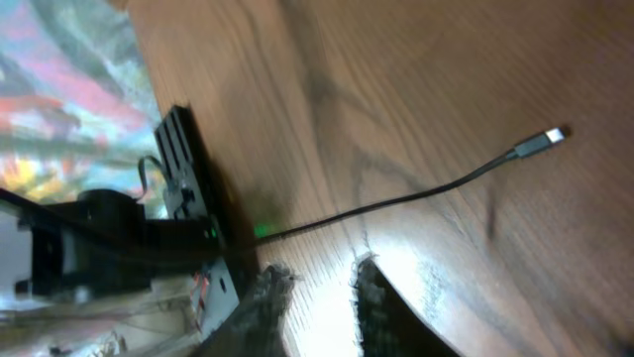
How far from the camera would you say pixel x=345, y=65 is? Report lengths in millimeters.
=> roughly 299 millimeters
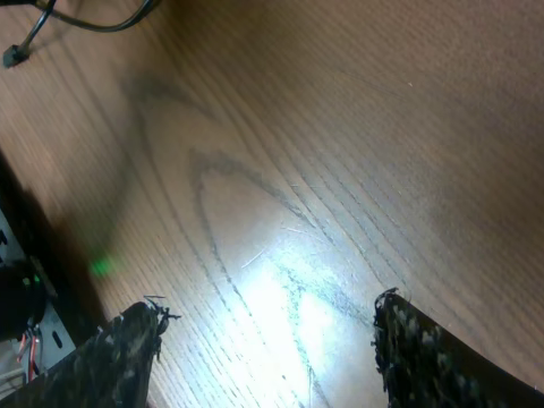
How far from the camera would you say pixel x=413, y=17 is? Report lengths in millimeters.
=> roughly 212 millimeters
